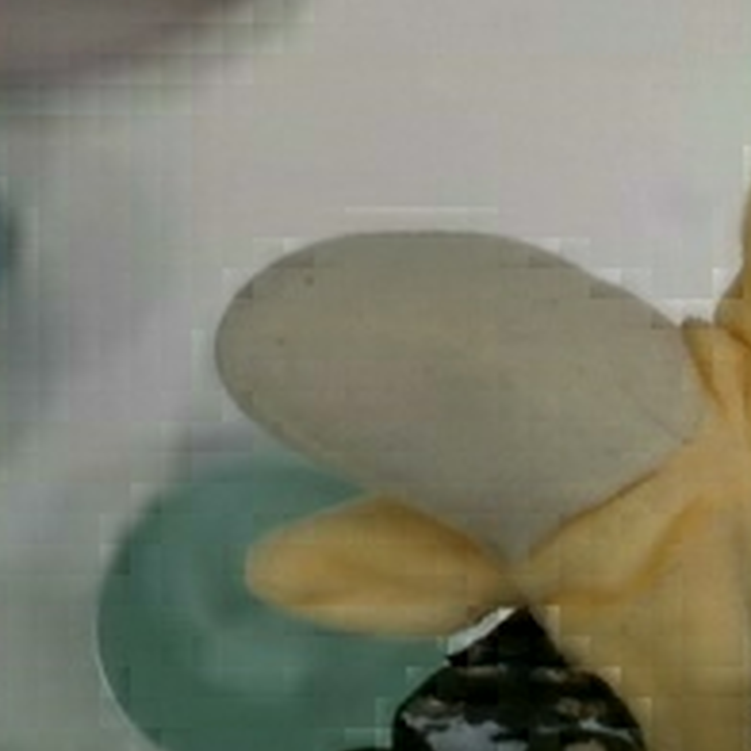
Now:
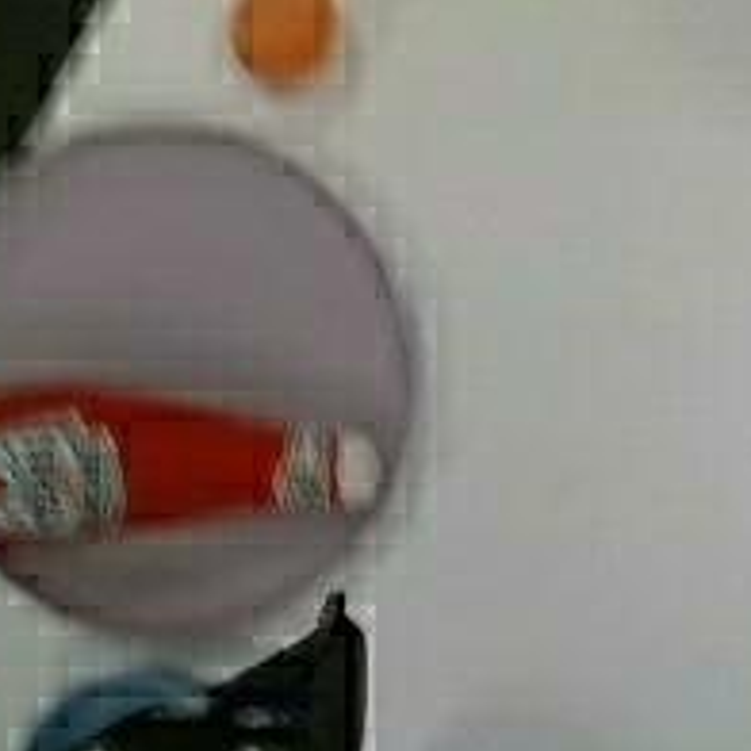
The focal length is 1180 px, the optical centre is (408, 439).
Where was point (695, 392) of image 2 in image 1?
out of view
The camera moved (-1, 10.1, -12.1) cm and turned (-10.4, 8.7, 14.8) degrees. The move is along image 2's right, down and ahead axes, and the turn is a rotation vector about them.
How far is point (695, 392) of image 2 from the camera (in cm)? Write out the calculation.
Same point in image 1: out of view, so can't triangulate
Estimated depth ≈ 58.0 cm
